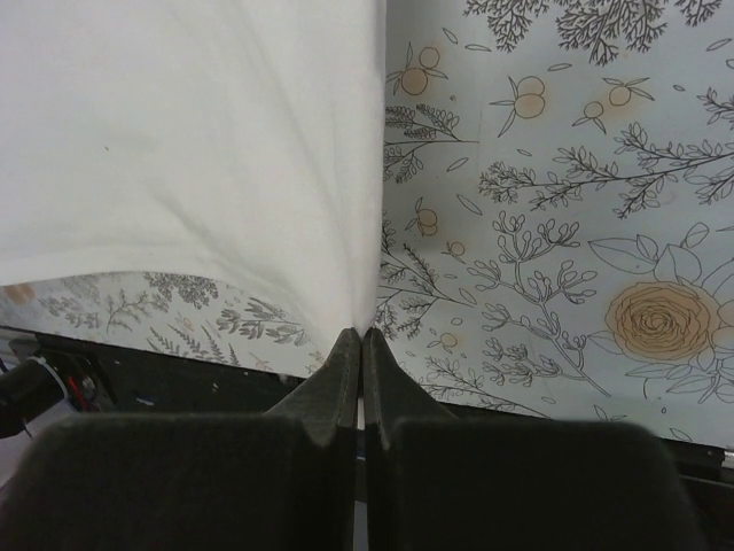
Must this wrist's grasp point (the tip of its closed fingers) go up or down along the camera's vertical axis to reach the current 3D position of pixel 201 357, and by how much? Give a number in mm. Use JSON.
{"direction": "down", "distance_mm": 45}

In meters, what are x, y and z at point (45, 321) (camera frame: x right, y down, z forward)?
(-0.360, 0.046, 0.498)

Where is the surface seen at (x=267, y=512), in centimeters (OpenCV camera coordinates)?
(-0.7, 1.6, 3.1)

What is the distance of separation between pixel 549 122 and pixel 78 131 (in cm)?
29.3

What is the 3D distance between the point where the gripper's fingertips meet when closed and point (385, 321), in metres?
0.11

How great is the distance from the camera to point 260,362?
335 millimetres

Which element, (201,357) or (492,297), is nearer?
(492,297)

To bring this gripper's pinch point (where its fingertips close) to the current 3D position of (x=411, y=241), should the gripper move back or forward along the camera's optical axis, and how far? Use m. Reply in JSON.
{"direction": "forward", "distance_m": 0.074}

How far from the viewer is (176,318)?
36.1 cm

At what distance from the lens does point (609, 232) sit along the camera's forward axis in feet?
0.58

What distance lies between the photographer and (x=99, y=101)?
0.27 m

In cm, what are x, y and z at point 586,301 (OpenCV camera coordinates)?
(9.6, 0.9, 19.5)

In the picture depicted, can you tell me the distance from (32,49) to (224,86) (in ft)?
0.52

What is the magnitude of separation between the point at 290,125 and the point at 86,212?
0.21 meters

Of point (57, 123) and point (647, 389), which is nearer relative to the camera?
point (647, 389)

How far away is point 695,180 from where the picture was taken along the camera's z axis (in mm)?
156

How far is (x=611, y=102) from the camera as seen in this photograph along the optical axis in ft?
0.52

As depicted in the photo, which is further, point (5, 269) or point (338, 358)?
point (5, 269)

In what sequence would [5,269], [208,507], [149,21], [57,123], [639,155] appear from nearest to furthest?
1. [208,507]
2. [639,155]
3. [149,21]
4. [57,123]
5. [5,269]

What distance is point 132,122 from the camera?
0.27 metres

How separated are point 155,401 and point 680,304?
1.508ft

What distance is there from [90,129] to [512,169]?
26.8 cm

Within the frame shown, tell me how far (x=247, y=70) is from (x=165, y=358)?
28.8 cm

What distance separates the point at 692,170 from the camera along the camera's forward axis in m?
0.15

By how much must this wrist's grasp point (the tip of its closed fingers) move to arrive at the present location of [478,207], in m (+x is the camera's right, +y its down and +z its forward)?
(0.050, -0.051, 0.049)

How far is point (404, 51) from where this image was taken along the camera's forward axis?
7.13 inches

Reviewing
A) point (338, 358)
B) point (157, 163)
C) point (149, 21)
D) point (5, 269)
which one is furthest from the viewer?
point (5, 269)
